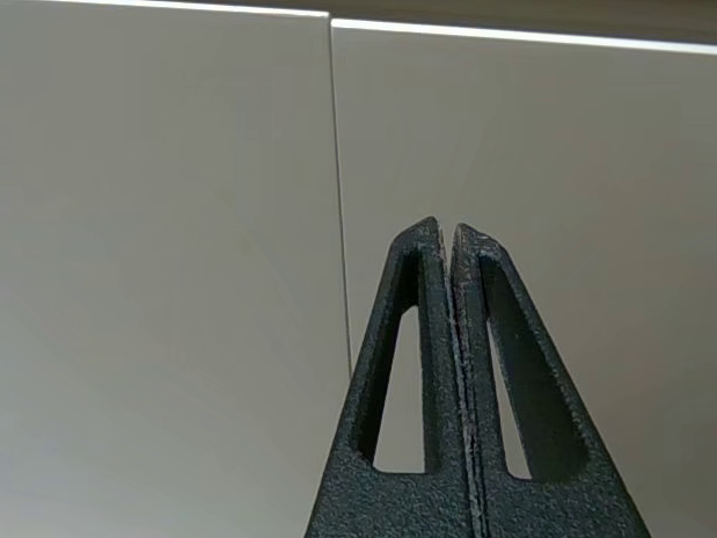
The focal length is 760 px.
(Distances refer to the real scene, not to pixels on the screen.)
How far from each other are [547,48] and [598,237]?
0.090 metres

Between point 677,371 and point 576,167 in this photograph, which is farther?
point 677,371

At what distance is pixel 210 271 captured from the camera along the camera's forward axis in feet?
1.199

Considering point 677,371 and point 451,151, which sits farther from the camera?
point 677,371

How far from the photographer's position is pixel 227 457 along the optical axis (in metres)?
0.496

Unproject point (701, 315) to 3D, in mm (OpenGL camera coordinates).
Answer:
(155, -21, -334)

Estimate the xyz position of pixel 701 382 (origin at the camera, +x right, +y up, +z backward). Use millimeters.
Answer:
(170, -56, -366)

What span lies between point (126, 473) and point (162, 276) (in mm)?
226

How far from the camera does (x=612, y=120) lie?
0.887 ft

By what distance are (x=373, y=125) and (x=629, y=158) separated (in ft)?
0.321

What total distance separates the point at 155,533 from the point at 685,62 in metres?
0.528

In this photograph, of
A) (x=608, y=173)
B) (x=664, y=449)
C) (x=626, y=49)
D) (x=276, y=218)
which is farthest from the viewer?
(x=664, y=449)

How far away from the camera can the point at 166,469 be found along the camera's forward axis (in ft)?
1.714

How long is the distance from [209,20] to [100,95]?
0.060 m

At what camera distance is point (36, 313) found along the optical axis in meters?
0.414

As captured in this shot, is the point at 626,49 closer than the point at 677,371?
Yes

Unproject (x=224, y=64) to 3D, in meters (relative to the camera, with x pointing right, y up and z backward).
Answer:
(-0.050, 0.076, -0.281)

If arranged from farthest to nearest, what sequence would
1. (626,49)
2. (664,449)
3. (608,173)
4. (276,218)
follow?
(664,449) → (276,218) → (608,173) → (626,49)

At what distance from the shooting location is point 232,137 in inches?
11.99

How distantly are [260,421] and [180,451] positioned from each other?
7.7 centimetres

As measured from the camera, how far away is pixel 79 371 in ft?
1.468

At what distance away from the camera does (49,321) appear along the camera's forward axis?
1.368ft

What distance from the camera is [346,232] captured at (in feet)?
1.086
